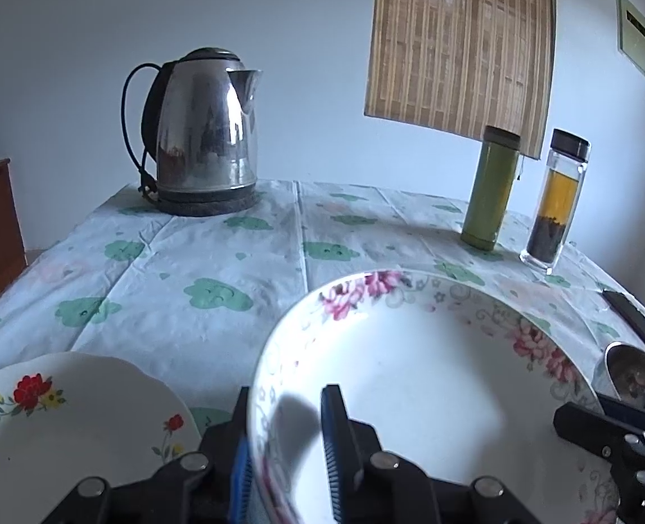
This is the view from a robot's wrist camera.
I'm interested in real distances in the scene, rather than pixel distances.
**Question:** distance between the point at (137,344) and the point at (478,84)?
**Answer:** 80.6 inches.

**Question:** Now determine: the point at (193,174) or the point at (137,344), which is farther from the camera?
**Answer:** The point at (193,174).

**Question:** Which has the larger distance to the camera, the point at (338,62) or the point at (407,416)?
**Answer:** The point at (338,62).

